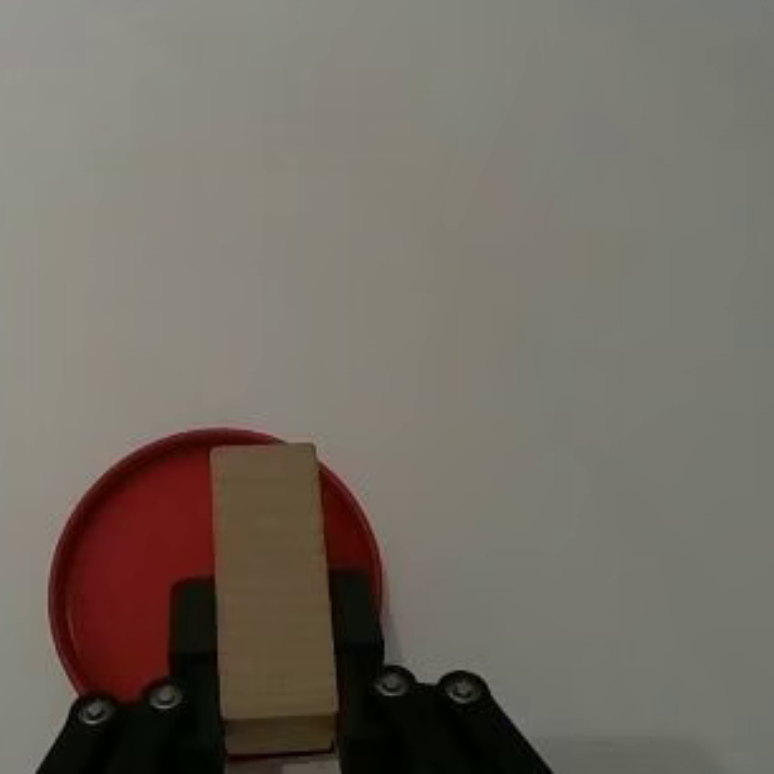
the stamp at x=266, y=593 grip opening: 18 mm
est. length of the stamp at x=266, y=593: 48 mm
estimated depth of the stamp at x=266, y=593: 156 mm
